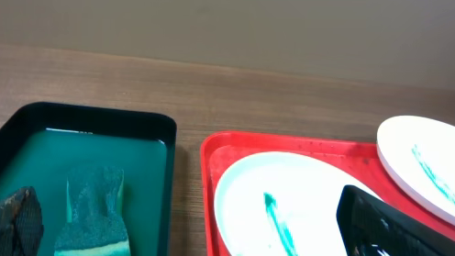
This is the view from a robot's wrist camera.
Is the straight-line distance from the robot's fingertips to the green sponge at pixel (x=93, y=238) more than 340 millimetres? Write 1 for yes and 0 for no. Answer: 0
What is the camera-frame offset (left/right, up/down, forward/back) of the green sponge at pixel (x=93, y=238) relative to the white plate at pixel (x=305, y=183)? Answer: Left 206 millimetres, then down 10 millimetres, then back 113 millimetres
